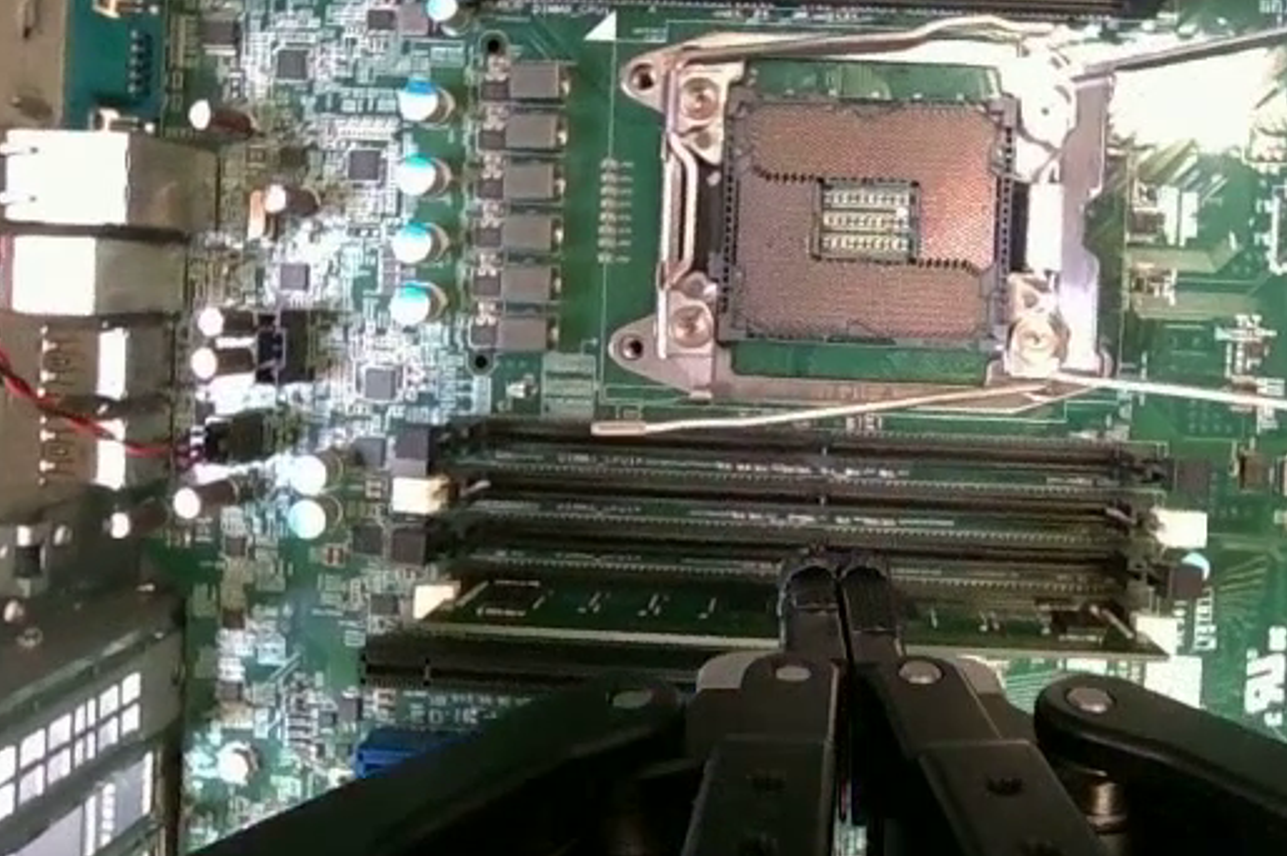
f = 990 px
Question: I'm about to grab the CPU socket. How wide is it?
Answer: 5.8 centimetres

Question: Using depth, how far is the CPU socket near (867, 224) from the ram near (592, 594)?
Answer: 9.3 centimetres

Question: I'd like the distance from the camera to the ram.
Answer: 19.7 centimetres

